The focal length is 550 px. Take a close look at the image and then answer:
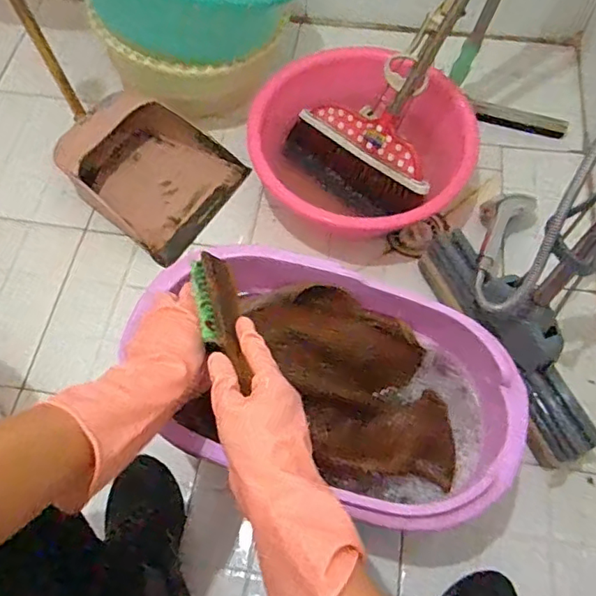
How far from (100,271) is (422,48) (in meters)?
0.680

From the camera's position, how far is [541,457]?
0.794 m

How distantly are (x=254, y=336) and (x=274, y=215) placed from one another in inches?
23.61

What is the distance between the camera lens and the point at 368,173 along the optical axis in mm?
975

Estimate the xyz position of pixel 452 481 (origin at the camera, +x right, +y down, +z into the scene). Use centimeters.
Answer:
(18.2, 21.5, 64.1)

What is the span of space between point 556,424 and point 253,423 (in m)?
0.529

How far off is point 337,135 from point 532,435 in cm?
58.7

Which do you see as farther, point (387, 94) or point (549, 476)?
point (387, 94)

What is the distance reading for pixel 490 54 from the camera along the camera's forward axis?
1.227 m

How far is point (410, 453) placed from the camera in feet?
2.160

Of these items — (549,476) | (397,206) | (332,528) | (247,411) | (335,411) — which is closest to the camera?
(332,528)

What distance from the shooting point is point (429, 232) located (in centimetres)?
103.6

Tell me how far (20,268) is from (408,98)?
2.529 ft

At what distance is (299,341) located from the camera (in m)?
0.697

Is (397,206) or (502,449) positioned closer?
(502,449)

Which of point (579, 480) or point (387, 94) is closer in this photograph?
point (579, 480)

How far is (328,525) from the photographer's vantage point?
38.8 centimetres

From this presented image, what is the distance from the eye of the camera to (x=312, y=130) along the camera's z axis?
1.008 metres

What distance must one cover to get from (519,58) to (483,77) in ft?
0.312

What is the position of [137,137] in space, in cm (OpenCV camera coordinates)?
(-33.1, -33.1, 113.6)

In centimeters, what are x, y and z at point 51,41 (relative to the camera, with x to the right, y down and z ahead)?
(-63.6, -66.3, 143.3)

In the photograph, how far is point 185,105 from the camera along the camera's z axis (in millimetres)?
1092

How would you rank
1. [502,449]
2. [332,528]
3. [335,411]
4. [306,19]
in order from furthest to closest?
[306,19], [335,411], [502,449], [332,528]
